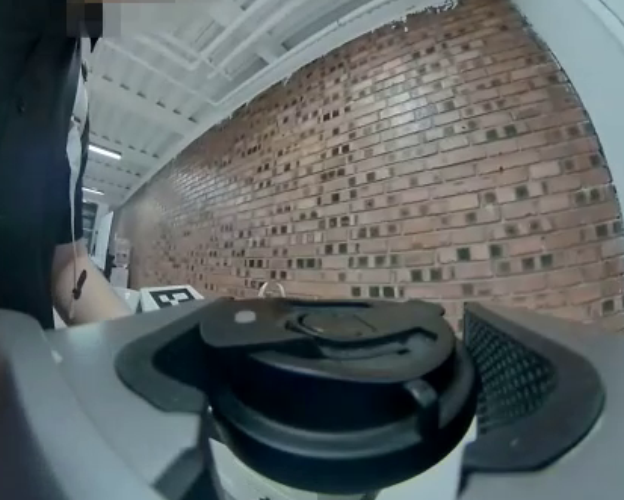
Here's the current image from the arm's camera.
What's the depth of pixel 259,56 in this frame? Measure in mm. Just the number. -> 1606
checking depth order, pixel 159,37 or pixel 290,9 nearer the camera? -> pixel 290,9
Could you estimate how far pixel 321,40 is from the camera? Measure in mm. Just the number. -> 1106
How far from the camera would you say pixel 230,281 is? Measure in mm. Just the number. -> 1532
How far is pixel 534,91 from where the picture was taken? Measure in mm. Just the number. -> 472
